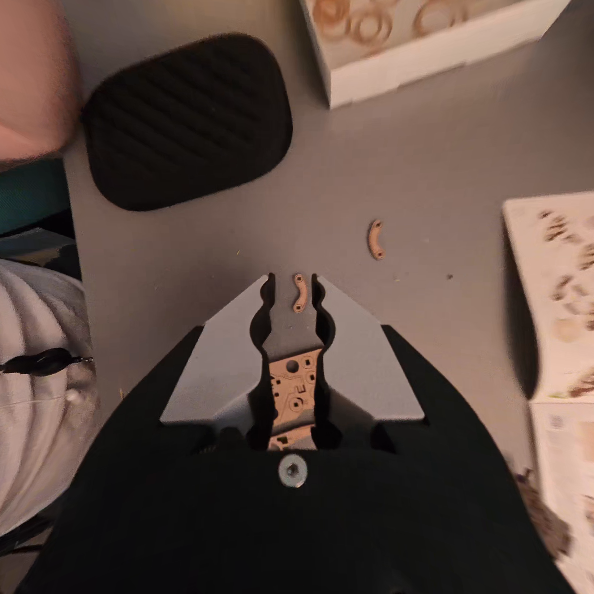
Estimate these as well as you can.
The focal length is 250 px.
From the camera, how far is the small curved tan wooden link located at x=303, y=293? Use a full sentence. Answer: The estimated depth of the small curved tan wooden link located at x=303, y=293 from the camera is 0.202 metres.
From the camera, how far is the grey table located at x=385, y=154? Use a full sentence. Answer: The estimated depth of the grey table located at x=385, y=154 from the camera is 0.203 metres.
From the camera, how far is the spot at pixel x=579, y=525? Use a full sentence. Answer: The estimated depth of the spot at pixel x=579, y=525 from the camera is 0.167 metres.
